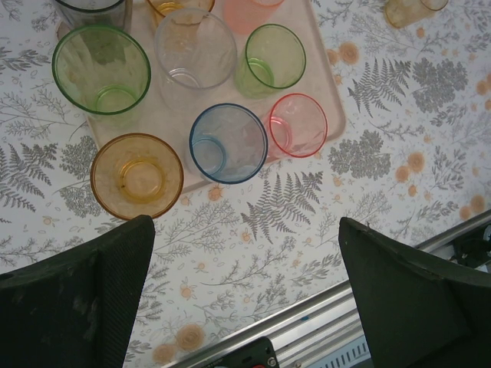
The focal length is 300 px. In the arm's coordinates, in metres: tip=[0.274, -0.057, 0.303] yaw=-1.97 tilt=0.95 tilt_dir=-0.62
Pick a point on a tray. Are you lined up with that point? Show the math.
Tray: pixel (167, 124)
Going straight down, the gripper lands at: (186, 207)
Error right in the picture ≈ -0.029 m
Error up in the picture ≈ 0.117 m
Picture right, in the arm's axes = (cos(yaw), sin(yaw)) = (cos(-1.97), sin(-1.97)) = (-0.389, -0.921)
Picture up, in the arm's axes = (-sin(yaw), cos(yaw)) = (0.921, -0.389)
Move = error right × picture right + error up × picture up = -0.029 × (-0.389, -0.921) + 0.117 × (0.921, -0.389) = (0.119, -0.019) m
Target = tip + move = (0.274, -0.057) + (0.119, -0.019) = (0.393, -0.076) m
Length of the move = √(0.119² + (-0.019)²) = 0.121 m
Lined up (within 0.02 m)? 0.121 ≥ 0.02, so no
